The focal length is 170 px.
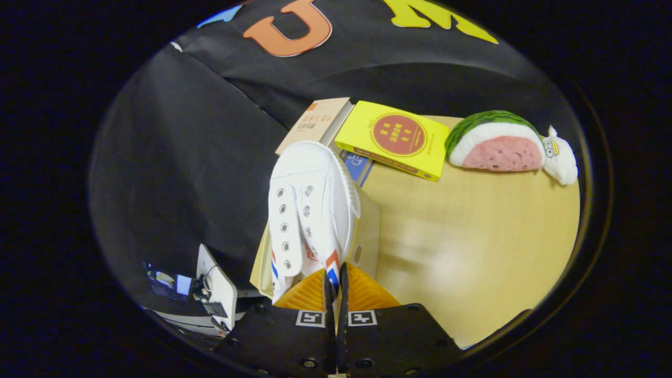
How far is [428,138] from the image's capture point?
1.169ft

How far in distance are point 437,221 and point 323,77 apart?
641mm

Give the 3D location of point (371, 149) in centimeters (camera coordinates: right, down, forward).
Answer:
(7.0, -11.5, 37.2)

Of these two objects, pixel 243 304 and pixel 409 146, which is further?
pixel 243 304

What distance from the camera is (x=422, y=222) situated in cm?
34.1

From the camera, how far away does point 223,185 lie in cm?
69.6

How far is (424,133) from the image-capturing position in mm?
361

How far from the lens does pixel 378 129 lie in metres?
0.383

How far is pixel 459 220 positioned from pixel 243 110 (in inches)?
37.79

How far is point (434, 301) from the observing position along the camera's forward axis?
9.61 inches

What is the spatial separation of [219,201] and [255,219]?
10.20 inches

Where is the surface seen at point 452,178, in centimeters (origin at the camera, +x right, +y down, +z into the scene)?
(27.2, -4.2, 34.8)

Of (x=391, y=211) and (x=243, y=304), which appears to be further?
(x=243, y=304)

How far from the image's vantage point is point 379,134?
37.9cm

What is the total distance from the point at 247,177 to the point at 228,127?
0.320m

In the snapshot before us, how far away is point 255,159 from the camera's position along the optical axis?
0.778 metres

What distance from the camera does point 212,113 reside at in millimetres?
515

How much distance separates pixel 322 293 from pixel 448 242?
12.49 inches

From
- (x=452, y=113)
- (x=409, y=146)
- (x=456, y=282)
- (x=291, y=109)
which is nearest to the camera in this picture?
(x=456, y=282)

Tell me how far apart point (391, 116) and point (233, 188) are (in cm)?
79.6

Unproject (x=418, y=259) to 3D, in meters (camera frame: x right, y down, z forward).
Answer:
(0.165, 0.163, 0.309)

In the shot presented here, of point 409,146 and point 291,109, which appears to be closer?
point 409,146

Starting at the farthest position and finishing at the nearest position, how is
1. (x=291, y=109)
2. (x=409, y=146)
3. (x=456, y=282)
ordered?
1. (x=291, y=109)
2. (x=409, y=146)
3. (x=456, y=282)
